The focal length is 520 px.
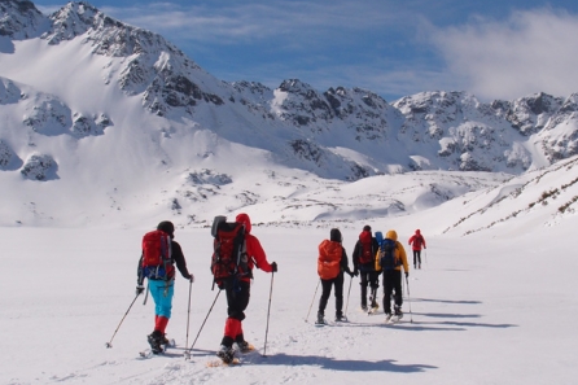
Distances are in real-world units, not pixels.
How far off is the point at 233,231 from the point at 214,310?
5693 mm

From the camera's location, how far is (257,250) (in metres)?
8.17

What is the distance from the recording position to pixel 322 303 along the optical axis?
34.6 ft

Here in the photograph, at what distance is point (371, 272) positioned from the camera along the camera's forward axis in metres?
12.5

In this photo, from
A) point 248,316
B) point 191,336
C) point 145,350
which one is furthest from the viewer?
point 248,316

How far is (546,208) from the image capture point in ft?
132

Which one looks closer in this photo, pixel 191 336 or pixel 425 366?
pixel 425 366

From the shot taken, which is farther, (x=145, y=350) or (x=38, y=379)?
(x=145, y=350)

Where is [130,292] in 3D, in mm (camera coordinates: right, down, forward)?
(-4558, 2903, 15589)

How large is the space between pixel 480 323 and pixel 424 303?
3.14 m

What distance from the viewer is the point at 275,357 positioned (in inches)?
311

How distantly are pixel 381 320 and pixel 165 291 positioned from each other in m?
5.01

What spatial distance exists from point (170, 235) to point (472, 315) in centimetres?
697

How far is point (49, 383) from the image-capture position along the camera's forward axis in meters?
6.68

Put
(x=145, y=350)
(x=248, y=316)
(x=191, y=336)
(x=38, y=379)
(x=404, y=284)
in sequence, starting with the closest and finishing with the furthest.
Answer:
(x=38, y=379) → (x=145, y=350) → (x=191, y=336) → (x=248, y=316) → (x=404, y=284)

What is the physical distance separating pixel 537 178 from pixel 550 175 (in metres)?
3.35

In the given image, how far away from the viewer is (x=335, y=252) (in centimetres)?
1107

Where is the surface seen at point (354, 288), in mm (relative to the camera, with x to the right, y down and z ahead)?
(2196, 3222, 17358)

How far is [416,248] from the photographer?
2306 cm

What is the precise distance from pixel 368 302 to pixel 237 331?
7093 millimetres

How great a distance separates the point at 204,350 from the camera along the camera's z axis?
846cm

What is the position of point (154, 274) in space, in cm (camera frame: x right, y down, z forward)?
(-213, 132, 861)
